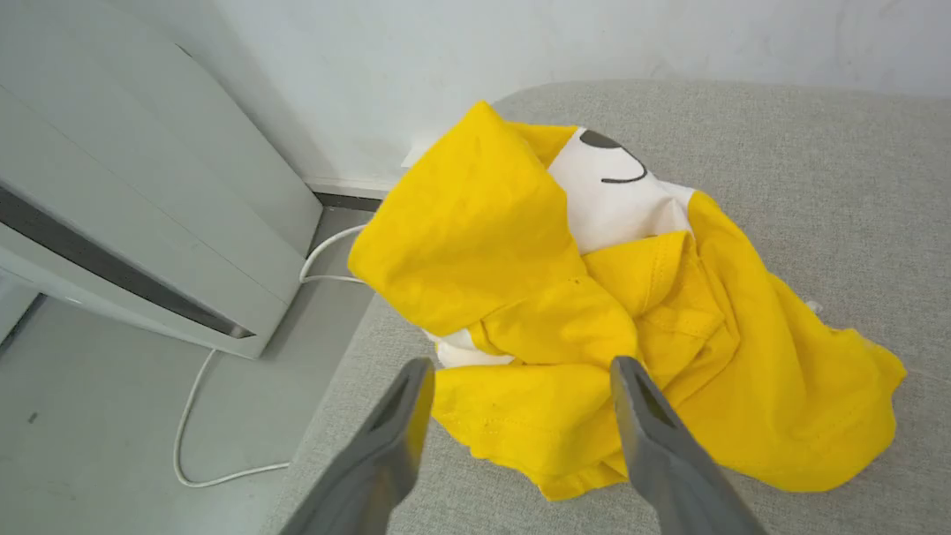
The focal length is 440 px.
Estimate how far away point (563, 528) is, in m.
0.191
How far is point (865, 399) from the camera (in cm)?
16.8
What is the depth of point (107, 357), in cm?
84.6
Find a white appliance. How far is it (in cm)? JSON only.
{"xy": [110, 203], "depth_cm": 49.8}
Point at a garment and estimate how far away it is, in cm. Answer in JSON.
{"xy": [471, 220], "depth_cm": 17.0}
